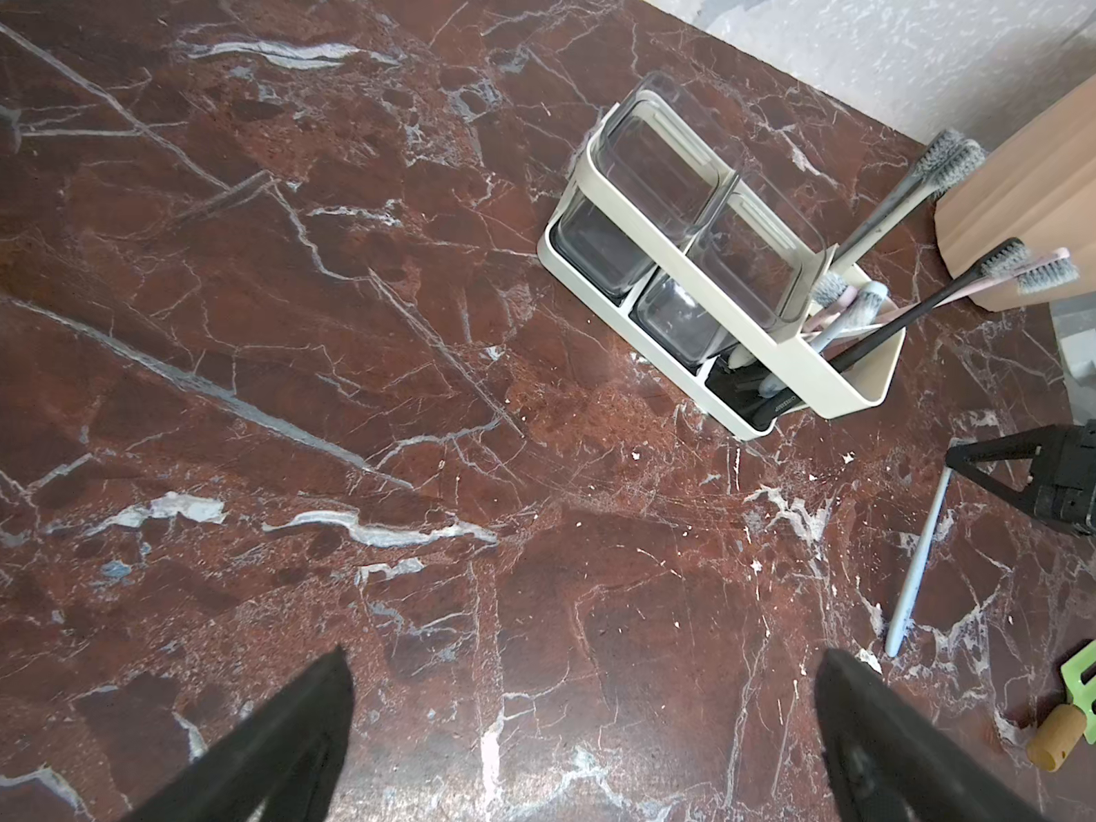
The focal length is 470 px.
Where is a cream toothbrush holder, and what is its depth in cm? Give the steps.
Location: (831, 392)
Endpoints: (571, 172), (863, 408)
Apparent span = sqrt((863 - 571)**2 + (408 - 172)**2) = 375 px
Real span ~ 22.0 cm
Depth = focal length * real span / apparent span = 470 * 22.0 / 375 = 27.6 cm
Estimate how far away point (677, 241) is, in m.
0.273
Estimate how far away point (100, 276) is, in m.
0.244
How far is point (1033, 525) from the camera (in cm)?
51.0
